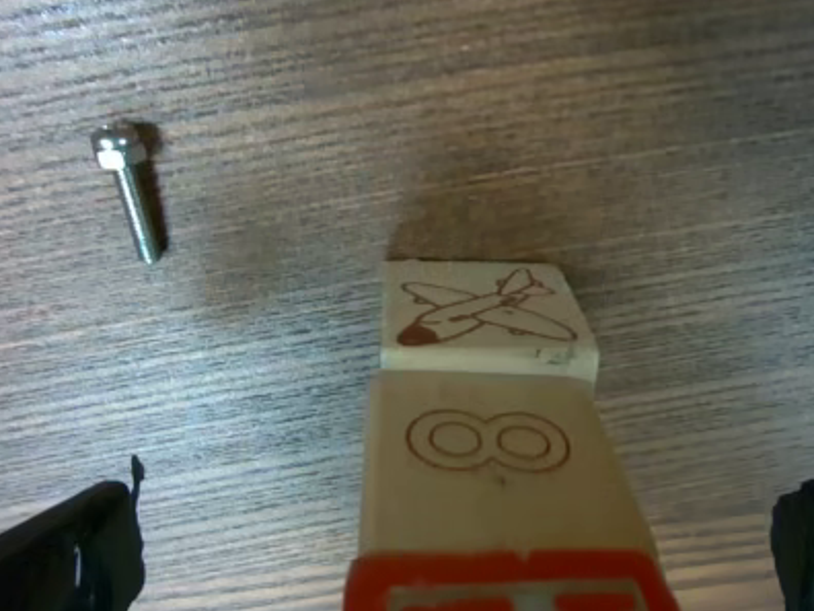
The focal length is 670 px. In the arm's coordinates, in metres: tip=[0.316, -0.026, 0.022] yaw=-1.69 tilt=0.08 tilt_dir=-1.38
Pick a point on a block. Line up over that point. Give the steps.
Block: at (479, 317)
Spot straight below the gripper: (451, 378)
Error right in the image ≈ 0.003 m
Error up in the image ≈ 0.025 m
Image right, in the arm's axes = (cos(yaw), sin(yaw)) = (cos(-1.69), sin(-1.69)) = (-0.119, -0.993)
Image up, in the arm's axes = (-sin(yaw), cos(yaw)) = (0.993, -0.119)
Move = error right * image right + error up * image up = 0.003 * (-0.119, -0.993) + 0.025 * (0.993, -0.119) = (0.024, -0.006) m
Goal = tip + move = (0.316, -0.026) + (0.024, -0.006) = (0.340, -0.032) m
Distance to move = sqrt(0.024^2 + (-0.006)^2) = 0.025 m
Lined up before the move (within 0.02 m)? 0.025 >= 0.02, so no
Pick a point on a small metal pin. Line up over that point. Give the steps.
Small metal pin: at (120, 147)
Spot straight below the gripper: (451, 378)
Error right in the image ≈ -0.050 m
Error up in the image ≈ 0.046 m
Image right, in the arm's axes = (cos(yaw), sin(yaw)) = (cos(-1.69), sin(-1.69)) = (-0.119, -0.993)
Image up, in the arm's axes = (-sin(yaw), cos(yaw)) = (0.993, -0.119)
Move = error right * image right + error up * image up = -0.050 * (-0.119, -0.993) + 0.046 * (0.993, -0.119) = (0.052, 0.044) m
Goal = tip + move = (0.316, -0.026) + (0.052, 0.044) = (0.368, 0.018) m
Distance to move = sqrt(0.052^2 + 0.044^2) = 0.068 m
Lined up before the move (within 0.02 m)? 0.068 >= 0.02, so no
